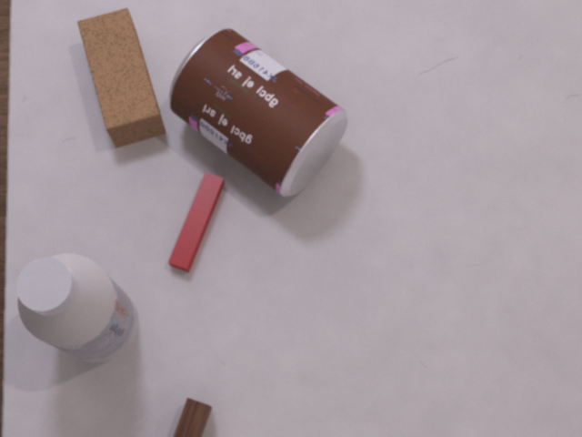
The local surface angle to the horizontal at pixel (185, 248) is 0 degrees.
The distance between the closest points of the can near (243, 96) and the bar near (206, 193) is 1.7 centimeters.
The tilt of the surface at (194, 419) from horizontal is 0 degrees.
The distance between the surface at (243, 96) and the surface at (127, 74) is 10.2 centimeters.
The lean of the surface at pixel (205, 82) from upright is 64 degrees.
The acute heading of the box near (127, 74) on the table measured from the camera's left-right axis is 72 degrees.
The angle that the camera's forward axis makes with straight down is 18 degrees.
